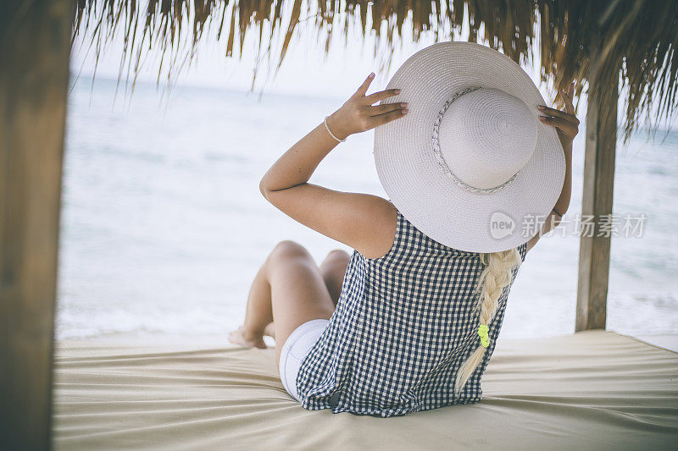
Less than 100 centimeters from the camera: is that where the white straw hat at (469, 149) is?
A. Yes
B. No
B. No
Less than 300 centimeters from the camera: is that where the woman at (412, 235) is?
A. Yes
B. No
A. Yes
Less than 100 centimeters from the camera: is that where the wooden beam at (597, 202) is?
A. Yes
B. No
B. No
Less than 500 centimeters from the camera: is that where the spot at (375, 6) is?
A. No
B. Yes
B. Yes
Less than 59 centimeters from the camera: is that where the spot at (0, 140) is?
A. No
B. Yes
A. No
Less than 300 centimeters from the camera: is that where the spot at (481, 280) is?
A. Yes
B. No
A. Yes
